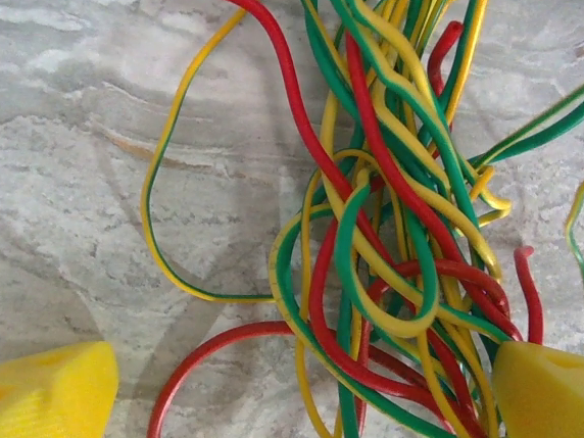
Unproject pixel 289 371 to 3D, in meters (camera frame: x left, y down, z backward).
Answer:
(0.001, 0.041, -0.107)

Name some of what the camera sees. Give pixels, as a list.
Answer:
- cables (395,224)

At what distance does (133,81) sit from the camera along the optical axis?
8.8 centimetres

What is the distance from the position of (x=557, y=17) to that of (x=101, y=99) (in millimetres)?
126

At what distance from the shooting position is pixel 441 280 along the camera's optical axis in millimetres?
88

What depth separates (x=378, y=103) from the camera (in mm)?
84

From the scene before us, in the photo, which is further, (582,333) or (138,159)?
(582,333)

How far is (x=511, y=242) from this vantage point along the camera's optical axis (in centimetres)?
12.0

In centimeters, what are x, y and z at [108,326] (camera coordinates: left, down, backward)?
(4.3, 2.5, -9.4)

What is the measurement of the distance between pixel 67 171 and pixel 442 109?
0.085 meters

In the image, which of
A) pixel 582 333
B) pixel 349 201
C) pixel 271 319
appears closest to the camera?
pixel 349 201

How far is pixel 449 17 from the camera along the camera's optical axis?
105 millimetres

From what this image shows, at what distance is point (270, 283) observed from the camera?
0.094 metres

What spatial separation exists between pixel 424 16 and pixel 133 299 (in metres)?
0.095

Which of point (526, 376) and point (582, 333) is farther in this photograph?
point (582, 333)

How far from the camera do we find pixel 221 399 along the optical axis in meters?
0.104

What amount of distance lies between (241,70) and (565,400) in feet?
0.304

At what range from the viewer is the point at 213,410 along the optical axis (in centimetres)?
10.4
